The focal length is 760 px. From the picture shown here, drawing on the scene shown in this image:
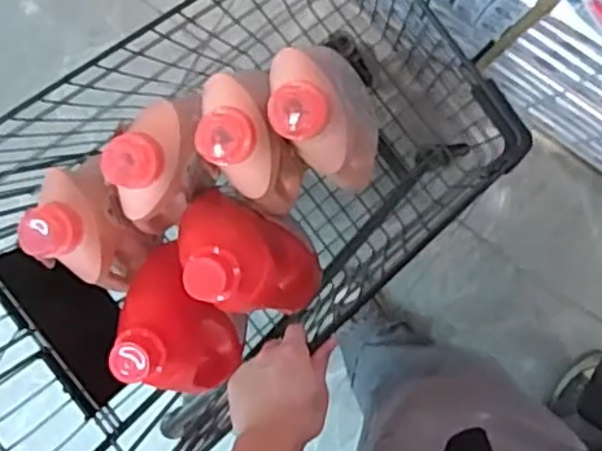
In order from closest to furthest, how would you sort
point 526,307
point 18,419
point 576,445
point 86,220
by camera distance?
point 576,445
point 18,419
point 86,220
point 526,307

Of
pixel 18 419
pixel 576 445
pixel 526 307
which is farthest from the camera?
pixel 526 307

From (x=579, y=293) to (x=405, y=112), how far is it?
0.728 m

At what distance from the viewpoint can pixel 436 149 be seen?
1.041m

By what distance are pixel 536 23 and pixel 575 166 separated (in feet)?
2.250

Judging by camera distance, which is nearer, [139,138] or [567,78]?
[139,138]

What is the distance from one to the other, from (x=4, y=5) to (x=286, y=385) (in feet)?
4.261

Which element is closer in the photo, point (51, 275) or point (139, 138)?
point (139, 138)

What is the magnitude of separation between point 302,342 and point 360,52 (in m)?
0.495

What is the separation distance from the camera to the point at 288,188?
996 mm

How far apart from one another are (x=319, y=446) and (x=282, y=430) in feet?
3.028

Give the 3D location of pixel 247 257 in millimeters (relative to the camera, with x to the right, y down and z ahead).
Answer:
(-62, 37, 857)

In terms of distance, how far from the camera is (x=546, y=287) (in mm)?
1583

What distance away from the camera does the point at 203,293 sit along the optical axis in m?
0.769

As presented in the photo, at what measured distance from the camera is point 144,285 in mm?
932

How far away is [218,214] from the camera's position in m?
0.900

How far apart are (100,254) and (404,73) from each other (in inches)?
18.22

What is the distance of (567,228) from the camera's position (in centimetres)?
156.4

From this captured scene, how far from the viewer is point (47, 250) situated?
837 millimetres

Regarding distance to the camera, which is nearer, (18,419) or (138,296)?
(18,419)

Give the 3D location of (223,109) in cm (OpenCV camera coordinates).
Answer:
(-8.6, -12.6, 83.2)

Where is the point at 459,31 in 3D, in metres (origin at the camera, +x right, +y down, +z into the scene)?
(0.220, -0.270, 1.095)

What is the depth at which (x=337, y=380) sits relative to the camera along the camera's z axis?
153.6cm
